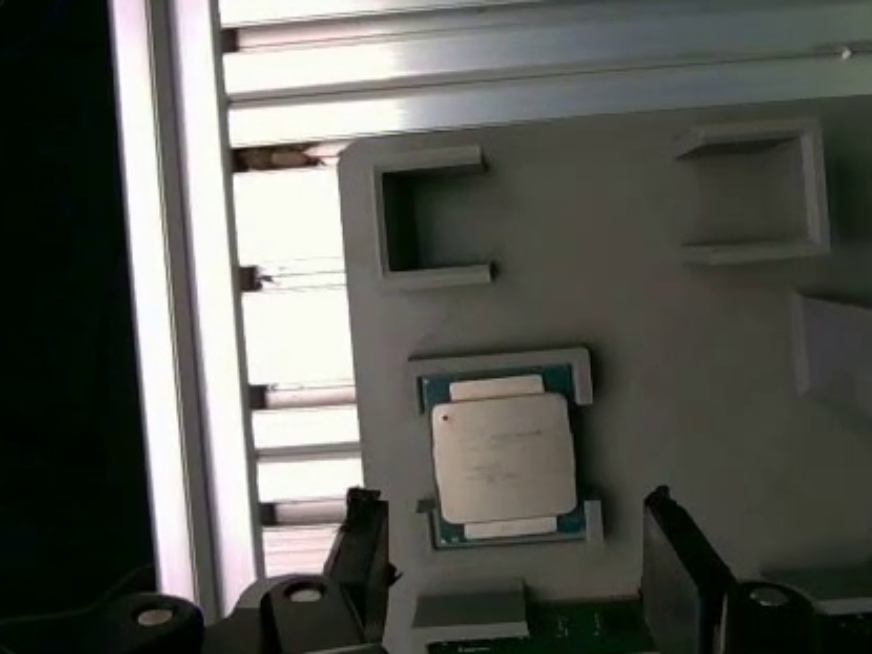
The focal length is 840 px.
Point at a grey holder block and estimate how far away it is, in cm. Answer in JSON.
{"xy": [757, 169], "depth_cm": 26.4}
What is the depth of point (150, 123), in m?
0.277
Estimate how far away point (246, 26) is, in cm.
27.8
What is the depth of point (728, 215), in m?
0.265
